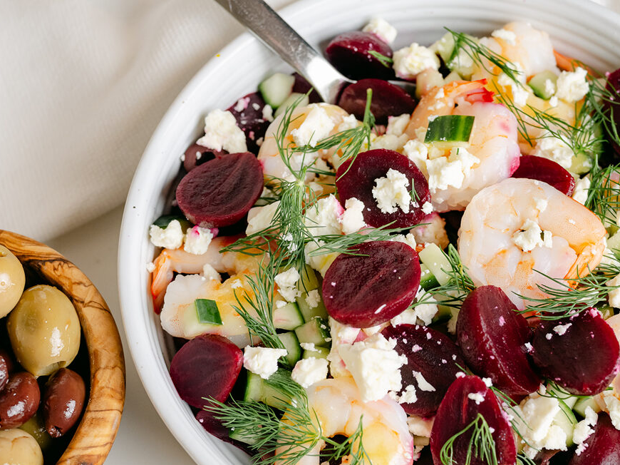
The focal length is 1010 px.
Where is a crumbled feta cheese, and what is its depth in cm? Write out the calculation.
Pixel: (373, 366)
Edges: (358, 341), (390, 391)
Size in pixels = sqrt((390 - 358)**2 + (391 - 341)**2) = 59 px
Physical size ~ 1.9 cm
Distance from the camera = focal length * physical size / size in pixels = 1010 * 1.9 / 59 = 32.5 cm
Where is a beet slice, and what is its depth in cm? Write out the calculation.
Pixel: (497, 340)
Edges: (474, 290), (521, 393)
Size in pixels = sqrt((521 - 474)**2 + (393 - 290)**2) = 113 px
Physical size ~ 3.8 cm
Distance from the camera = focal length * physical size / size in pixels = 1010 * 3.8 / 113 = 34.0 cm
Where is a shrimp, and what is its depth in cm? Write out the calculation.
Pixel: (511, 248)
Edges: (460, 237), (603, 241)
Size in pixels = sqrt((603 - 460)**2 + (241 - 237)**2) = 143 px
Physical size ~ 5.0 cm
Distance from the camera = focal length * physical size / size in pixels = 1010 * 5.0 / 143 = 35.3 cm
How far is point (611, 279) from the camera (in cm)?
35.5
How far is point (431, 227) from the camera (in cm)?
36.4
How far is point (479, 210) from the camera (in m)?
0.348
